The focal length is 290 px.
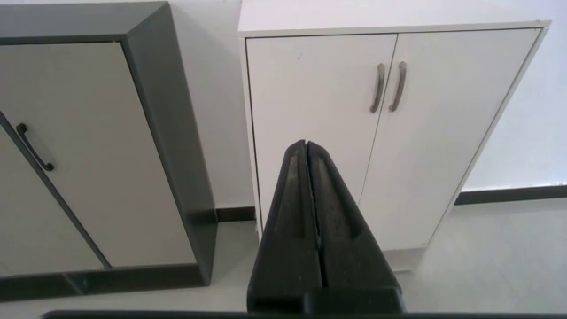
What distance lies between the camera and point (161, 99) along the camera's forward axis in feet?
1.901

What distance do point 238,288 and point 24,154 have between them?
0.641 metres

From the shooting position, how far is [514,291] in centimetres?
89.1

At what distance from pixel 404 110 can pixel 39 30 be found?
25.15 inches

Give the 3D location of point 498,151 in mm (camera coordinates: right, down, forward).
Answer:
(780, -44, 1038)

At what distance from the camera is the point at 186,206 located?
27.77 inches

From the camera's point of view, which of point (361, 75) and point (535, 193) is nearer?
point (361, 75)

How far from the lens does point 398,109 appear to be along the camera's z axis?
0.539 meters

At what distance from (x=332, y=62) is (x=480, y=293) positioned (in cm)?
88.2

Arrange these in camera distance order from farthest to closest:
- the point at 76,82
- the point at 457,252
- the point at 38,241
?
the point at 457,252
the point at 38,241
the point at 76,82

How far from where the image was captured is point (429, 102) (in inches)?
20.96

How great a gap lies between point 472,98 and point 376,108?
0.190m

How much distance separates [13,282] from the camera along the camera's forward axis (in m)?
0.849

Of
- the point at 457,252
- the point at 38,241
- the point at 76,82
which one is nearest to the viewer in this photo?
the point at 76,82

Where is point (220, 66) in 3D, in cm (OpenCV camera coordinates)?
(-16.2, -24.9, 73.7)

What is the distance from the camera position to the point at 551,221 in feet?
3.500

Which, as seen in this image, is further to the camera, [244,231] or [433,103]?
[244,231]

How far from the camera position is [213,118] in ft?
2.725

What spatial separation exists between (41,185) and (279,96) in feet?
1.754

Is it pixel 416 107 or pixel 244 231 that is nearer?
pixel 416 107

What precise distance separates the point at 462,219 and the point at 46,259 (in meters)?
1.323

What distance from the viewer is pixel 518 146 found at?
102.4 centimetres

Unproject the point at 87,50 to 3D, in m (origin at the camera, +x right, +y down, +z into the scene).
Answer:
(-0.303, -0.175, 0.440)
